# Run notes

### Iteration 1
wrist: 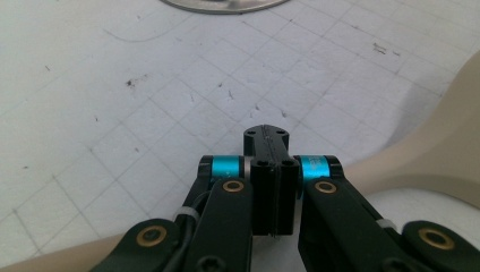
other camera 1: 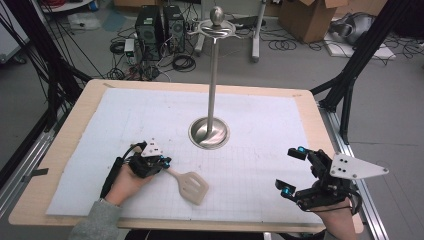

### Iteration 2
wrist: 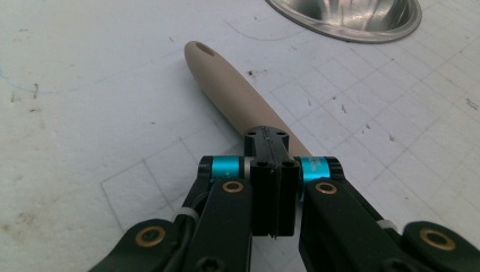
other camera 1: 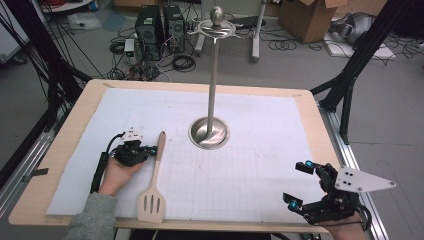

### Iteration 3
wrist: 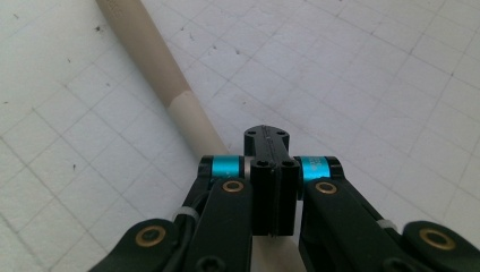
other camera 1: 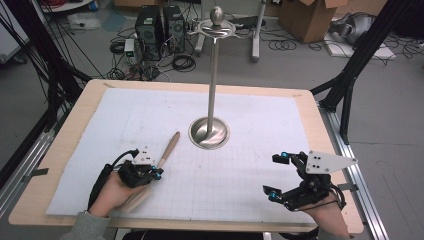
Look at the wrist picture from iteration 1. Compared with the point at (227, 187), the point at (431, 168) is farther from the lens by 22 millimeters.
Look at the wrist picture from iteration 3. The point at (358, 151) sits 119 millimeters from the camera.
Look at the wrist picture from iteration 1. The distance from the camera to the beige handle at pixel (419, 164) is 92 millimeters.
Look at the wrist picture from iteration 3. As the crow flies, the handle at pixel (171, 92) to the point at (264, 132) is 59 millimeters.
